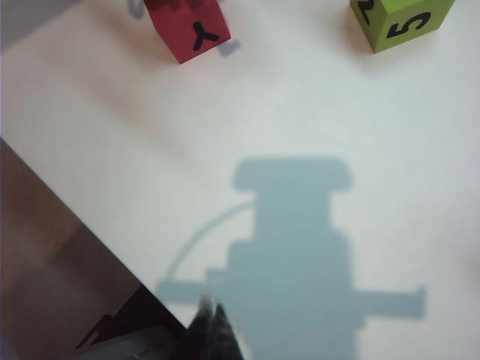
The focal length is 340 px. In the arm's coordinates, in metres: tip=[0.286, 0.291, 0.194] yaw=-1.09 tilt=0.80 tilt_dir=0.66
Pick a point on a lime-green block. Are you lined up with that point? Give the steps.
Lime-green block: at (391, 22)
Where the gripper would land if lowered vertically: (273, 280)
Offset right in the image ≈ 0.085 m
Offset up in the image ≈ 0.173 m
Image right, in the arm's axes = (cos(yaw), sin(yaw)) = (cos(-1.09), sin(-1.09)) = (0.462, -0.887)
Image up, in the arm's axes = (-sin(yaw), cos(yaw)) = (0.887, 0.462)
Move = offset right * image right + offset up * image up = 0.085 * (0.462, -0.887) + 0.173 * (0.887, 0.462) = (0.193, 0.005) m
New position = tip + move = (0.286, 0.291) + (0.193, 0.005) = (0.479, 0.296) m
Length of the move = sqrt(0.193^2 + 0.005^2) = 0.193 m
Lined up (within 0.02 m)? 0.193 >= 0.02, so no
